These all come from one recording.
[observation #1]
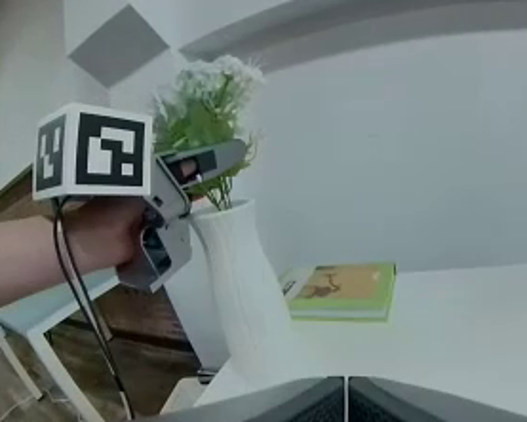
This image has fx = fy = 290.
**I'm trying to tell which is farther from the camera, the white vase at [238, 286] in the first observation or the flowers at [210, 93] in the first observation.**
My answer is the white vase.

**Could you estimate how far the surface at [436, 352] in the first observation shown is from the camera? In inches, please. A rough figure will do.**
12 inches or so.

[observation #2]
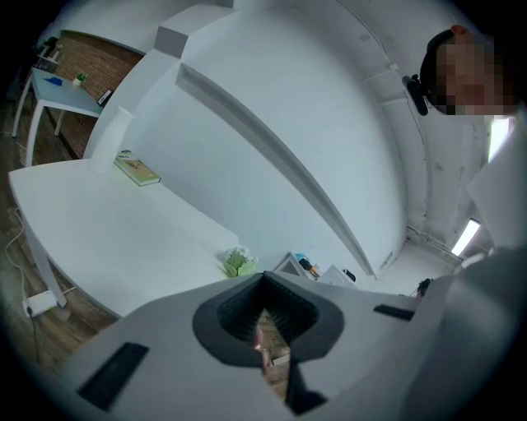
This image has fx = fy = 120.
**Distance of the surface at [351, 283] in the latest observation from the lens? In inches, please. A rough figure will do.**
Close to 33 inches.

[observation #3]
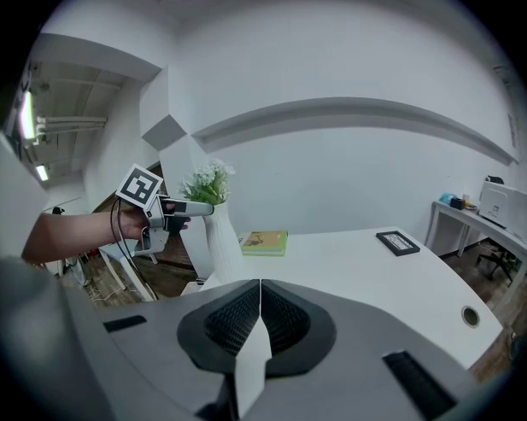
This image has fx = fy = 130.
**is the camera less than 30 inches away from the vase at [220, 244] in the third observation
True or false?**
True.

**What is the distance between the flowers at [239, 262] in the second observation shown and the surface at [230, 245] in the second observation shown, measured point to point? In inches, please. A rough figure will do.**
Around 8 inches.

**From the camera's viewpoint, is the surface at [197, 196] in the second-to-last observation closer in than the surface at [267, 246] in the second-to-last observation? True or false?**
True.

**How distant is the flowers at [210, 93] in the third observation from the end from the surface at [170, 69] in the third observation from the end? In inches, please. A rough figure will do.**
33 inches or so.

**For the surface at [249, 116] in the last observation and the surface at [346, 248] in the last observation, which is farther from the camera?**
The more distant is the surface at [249, 116] in the last observation.

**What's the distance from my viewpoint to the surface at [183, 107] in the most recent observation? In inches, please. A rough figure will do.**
I'd say 30 inches.

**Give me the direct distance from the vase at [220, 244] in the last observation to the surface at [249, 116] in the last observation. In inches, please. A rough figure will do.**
Approximately 34 inches.

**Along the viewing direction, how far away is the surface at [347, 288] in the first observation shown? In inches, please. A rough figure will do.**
19 inches.

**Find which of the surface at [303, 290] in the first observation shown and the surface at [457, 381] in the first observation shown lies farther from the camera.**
Farther: the surface at [303, 290] in the first observation shown

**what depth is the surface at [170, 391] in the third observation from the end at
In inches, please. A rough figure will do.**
Maybe 57 inches.

